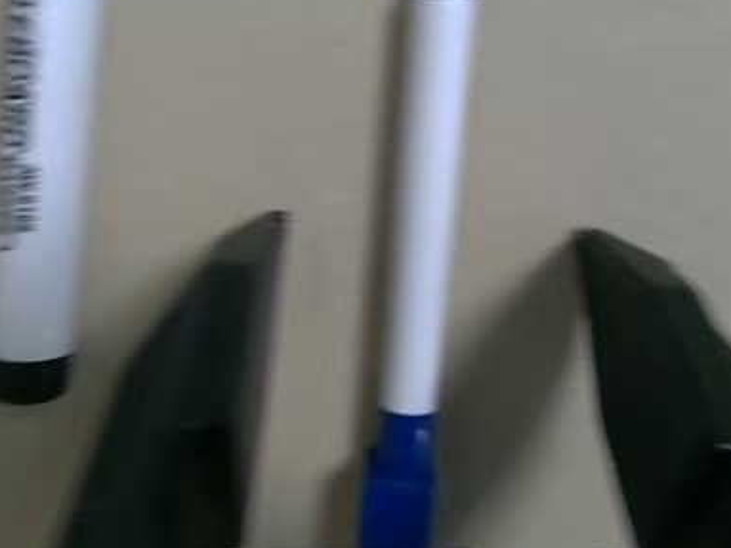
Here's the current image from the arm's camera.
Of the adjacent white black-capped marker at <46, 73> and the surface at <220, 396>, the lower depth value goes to the surface at <220, 396>.
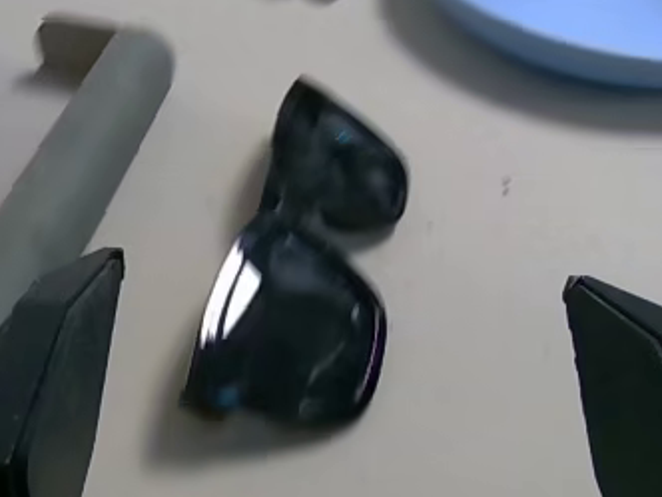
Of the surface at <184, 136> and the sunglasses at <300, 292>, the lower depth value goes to the sunglasses at <300, 292>.
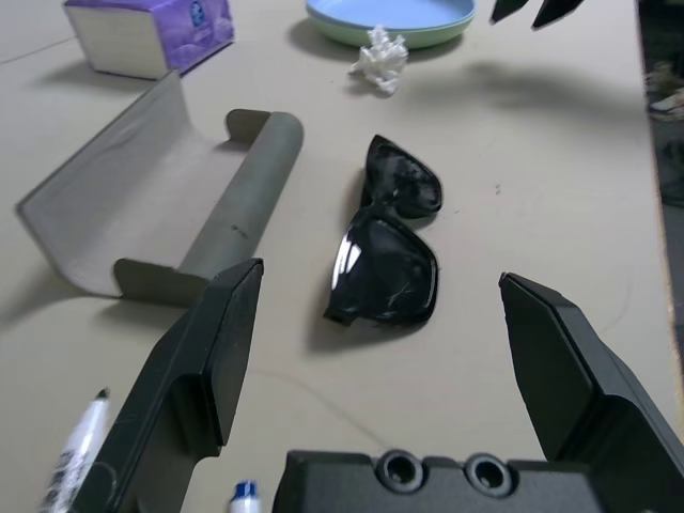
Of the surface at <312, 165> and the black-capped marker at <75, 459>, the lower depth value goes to the black-capped marker at <75, 459>.
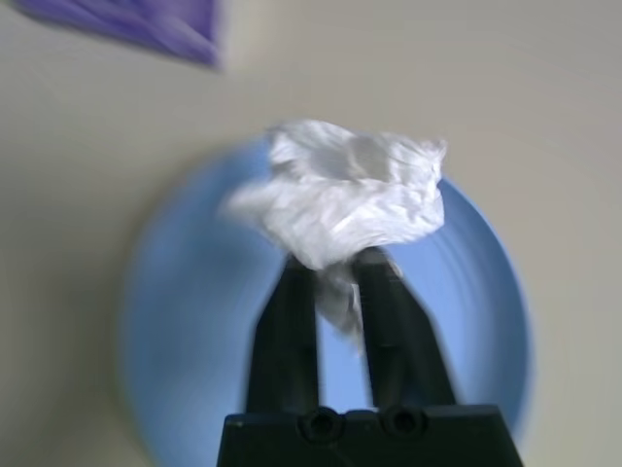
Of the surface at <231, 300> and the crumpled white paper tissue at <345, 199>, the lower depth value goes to the crumpled white paper tissue at <345, 199>.
